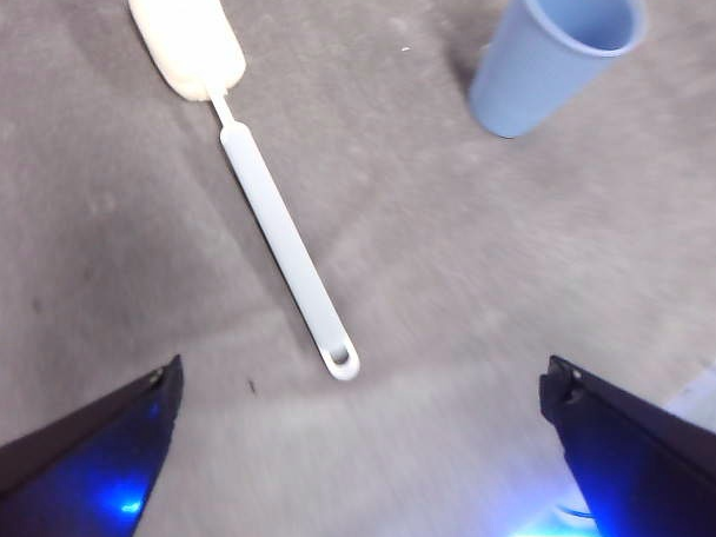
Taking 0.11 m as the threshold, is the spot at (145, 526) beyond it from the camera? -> no
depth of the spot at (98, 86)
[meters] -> 0.347 m
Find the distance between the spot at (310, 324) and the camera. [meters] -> 0.312 m
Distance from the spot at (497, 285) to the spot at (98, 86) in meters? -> 0.290 m
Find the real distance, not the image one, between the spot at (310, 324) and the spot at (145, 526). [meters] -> 0.232 m
